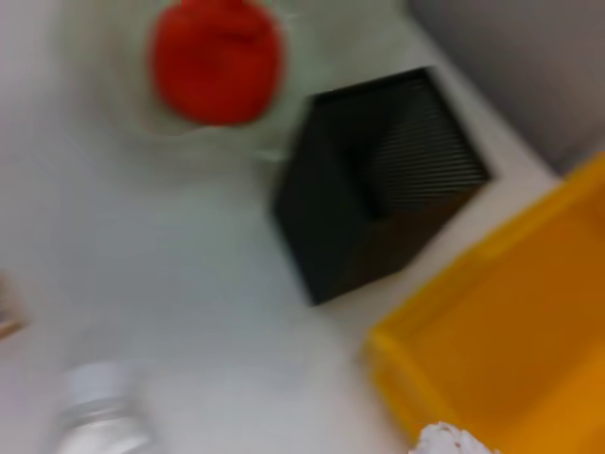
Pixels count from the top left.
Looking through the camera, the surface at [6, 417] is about 0.274 m away.
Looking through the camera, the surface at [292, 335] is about 0.322 m away.
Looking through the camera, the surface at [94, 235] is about 0.324 m away.
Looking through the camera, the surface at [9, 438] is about 0.271 m away.
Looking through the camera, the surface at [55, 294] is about 0.305 m away.
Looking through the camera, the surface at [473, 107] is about 0.433 m away.
